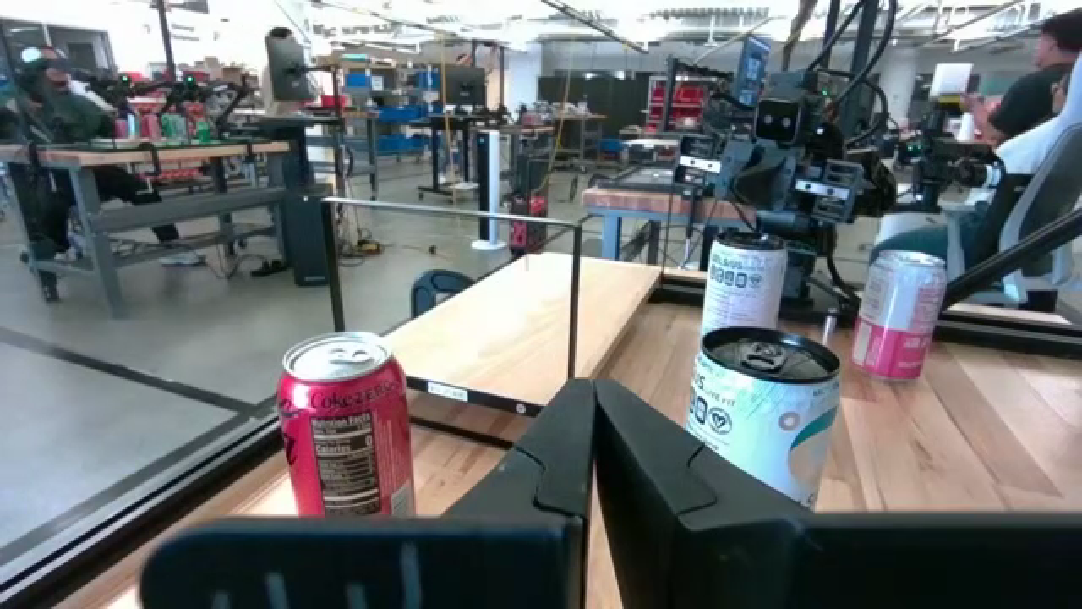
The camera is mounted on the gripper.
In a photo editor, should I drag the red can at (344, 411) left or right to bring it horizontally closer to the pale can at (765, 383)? right
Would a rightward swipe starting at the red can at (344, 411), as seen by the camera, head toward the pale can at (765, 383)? yes
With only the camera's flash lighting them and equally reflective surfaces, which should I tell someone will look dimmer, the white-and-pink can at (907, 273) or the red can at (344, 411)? the white-and-pink can
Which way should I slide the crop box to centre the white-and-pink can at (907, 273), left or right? right
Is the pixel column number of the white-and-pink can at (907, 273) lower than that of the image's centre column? no
